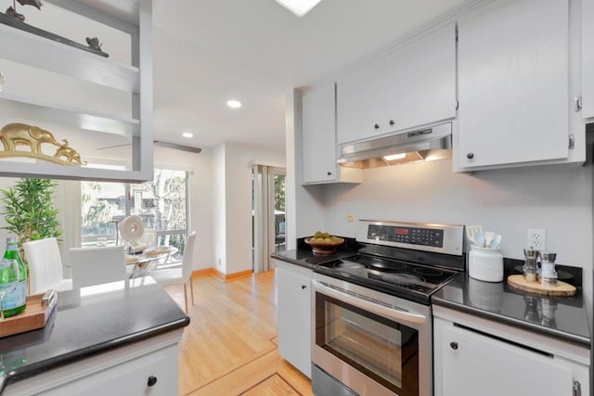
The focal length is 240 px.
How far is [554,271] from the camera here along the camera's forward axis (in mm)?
1154

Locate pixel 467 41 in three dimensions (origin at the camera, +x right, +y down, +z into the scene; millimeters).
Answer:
(929, -855, 1305)

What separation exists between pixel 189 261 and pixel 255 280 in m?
1.44

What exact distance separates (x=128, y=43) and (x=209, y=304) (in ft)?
9.56

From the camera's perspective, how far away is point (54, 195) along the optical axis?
120 inches

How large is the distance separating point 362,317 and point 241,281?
120 inches

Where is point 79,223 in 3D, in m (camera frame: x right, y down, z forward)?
(-2.94, 0.34, 3.23)

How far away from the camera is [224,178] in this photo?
414 centimetres

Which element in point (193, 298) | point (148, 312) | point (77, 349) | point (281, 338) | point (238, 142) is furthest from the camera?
point (238, 142)

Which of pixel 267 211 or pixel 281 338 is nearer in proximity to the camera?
pixel 281 338

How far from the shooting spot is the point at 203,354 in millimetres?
2141

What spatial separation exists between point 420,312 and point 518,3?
5.12 ft

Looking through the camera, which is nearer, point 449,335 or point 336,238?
point 449,335

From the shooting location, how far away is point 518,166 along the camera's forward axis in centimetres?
121

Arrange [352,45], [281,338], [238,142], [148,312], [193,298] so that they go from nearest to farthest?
1. [148,312]
2. [352,45]
3. [281,338]
4. [193,298]
5. [238,142]

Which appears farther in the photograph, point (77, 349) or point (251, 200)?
point (251, 200)

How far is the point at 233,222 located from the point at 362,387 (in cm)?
325

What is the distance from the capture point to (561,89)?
105 cm

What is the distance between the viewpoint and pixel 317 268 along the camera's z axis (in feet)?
5.33

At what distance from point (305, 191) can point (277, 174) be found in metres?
2.62

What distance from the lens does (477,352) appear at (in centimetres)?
100

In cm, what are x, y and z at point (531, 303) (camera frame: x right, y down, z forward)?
(100, 45, 102)

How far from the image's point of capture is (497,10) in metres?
1.21
